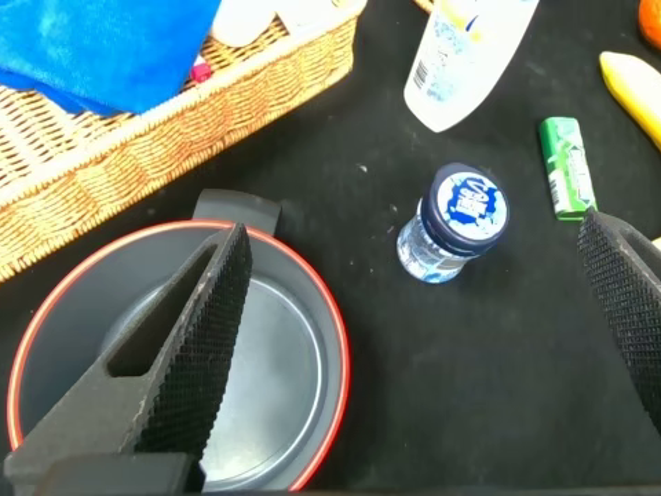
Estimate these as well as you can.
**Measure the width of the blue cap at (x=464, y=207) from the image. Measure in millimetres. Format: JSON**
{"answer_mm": 45}

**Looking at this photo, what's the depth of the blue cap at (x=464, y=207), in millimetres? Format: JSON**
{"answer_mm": 239}

